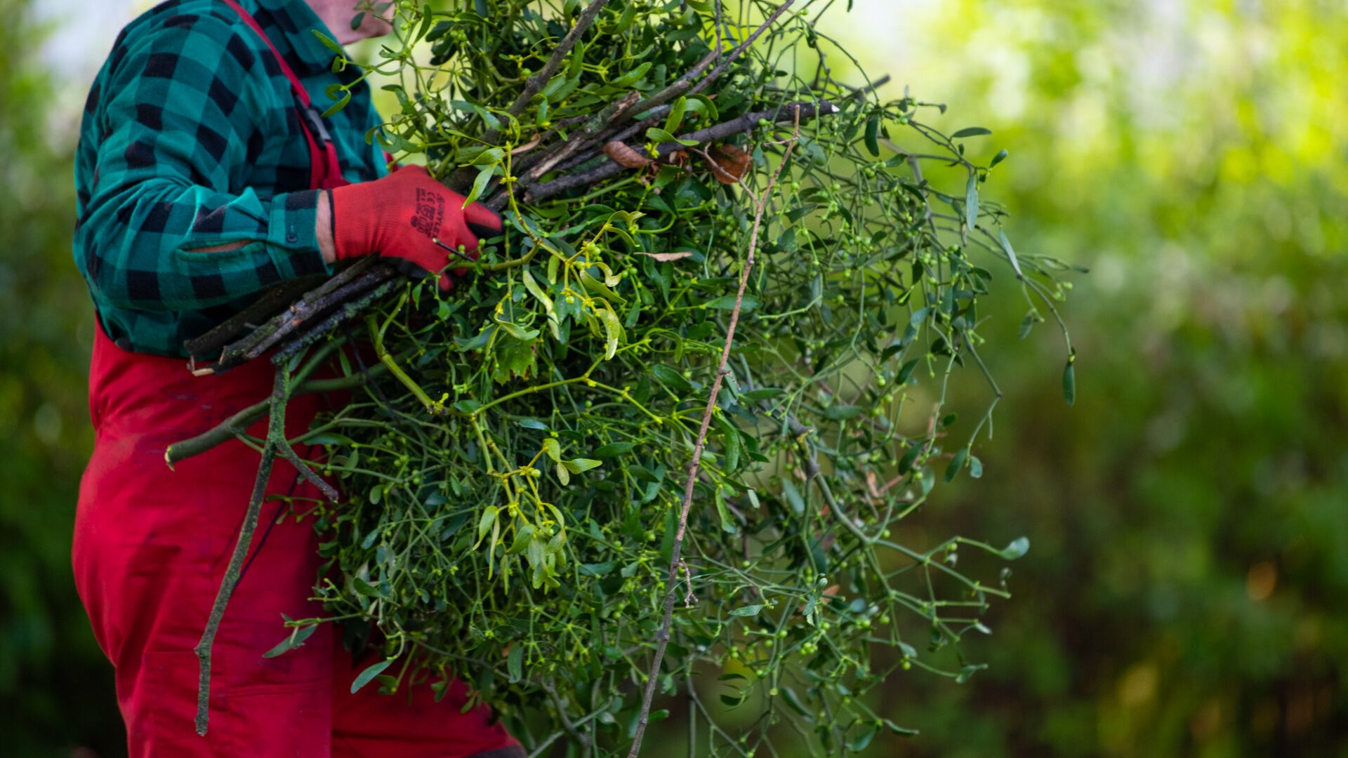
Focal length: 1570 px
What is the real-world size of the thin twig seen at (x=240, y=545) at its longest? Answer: 37 cm
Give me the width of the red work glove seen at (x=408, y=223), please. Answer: 11 cm
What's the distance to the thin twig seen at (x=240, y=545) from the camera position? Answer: 160 cm
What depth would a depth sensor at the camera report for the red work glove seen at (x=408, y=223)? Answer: 156 cm
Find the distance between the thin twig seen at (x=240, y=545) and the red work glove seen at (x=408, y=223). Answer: 37 cm
